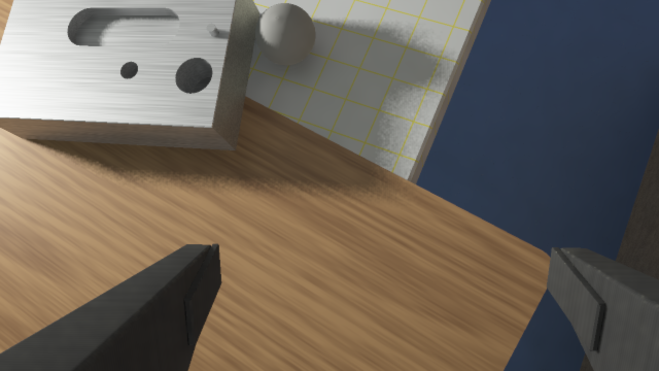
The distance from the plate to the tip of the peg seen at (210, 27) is 0.007 metres.
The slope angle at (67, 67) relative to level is 0 deg.
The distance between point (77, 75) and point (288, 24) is 0.143 metres.
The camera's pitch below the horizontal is 70 deg.
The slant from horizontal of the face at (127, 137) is 90 deg.
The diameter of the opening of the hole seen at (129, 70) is 0.012 metres.
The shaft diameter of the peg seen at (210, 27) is 0.006 metres.
